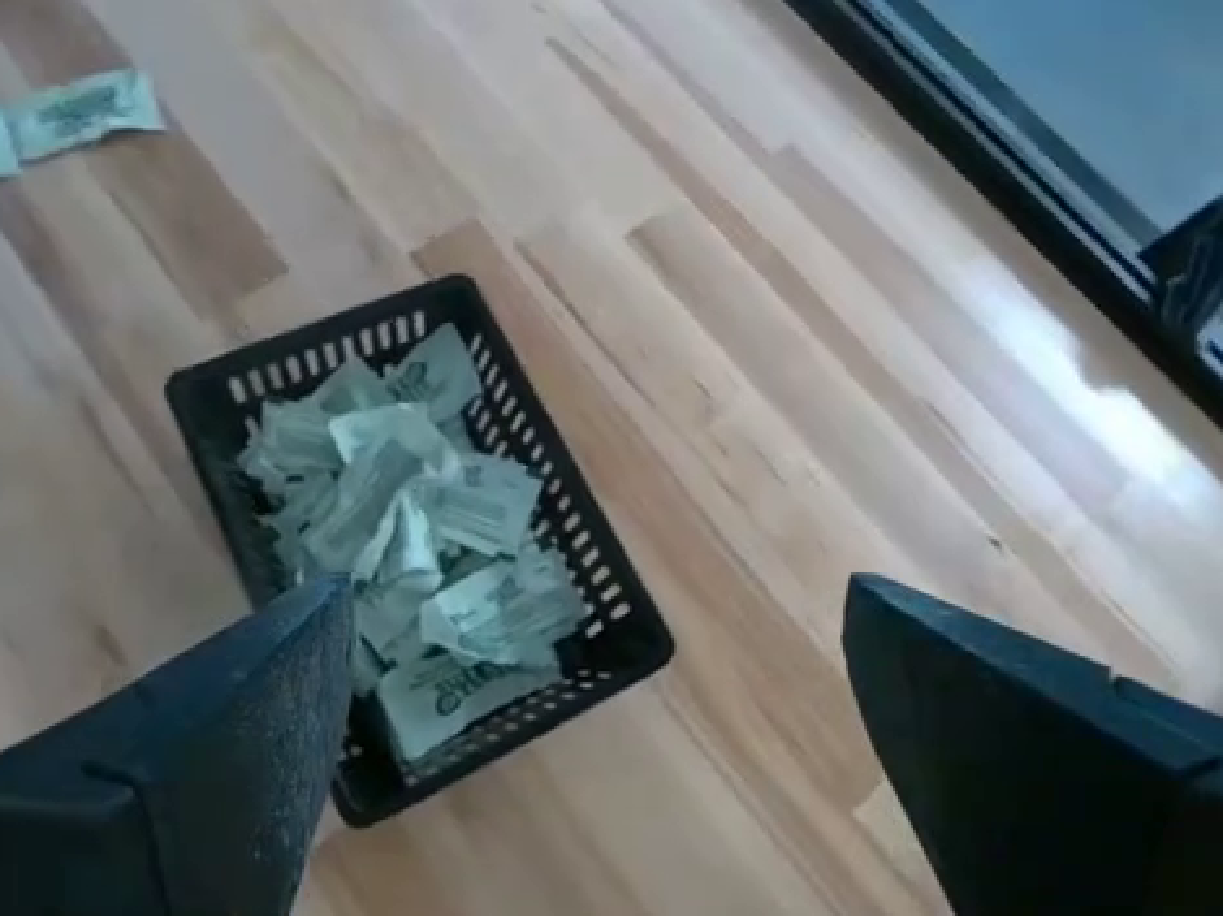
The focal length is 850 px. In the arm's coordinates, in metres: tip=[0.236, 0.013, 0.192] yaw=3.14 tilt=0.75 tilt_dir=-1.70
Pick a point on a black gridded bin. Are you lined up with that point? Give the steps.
Black gridded bin: at (618, 649)
Spot straight below the gripper: (502, 721)
Offset right in the picture ≈ 0.040 m
Offset up in the picture ≈ 0.024 m
Picture right, in the arm's axes = (cos(yaw), sin(yaw)) = (cos(3.14), sin(3.14)) = (-1.000, 0.002)
Picture up, in the arm's axes = (-sin(yaw), cos(yaw)) = (-0.002, -1.000)
Move = offset right × picture right + offset up × picture up = 0.040 × (-1.000, 0.002) + 0.024 × (-0.002, -1.000) = (-0.040, -0.024) m
New position = tip + move = (0.236, 0.013) + (-0.040, -0.024) = (0.196, -0.011) m
Length of the move = √((-0.040)² + (-0.024)²) = 0.047 m
Lined up (within 0.02 m)? 0.047 ≥ 0.02, so no
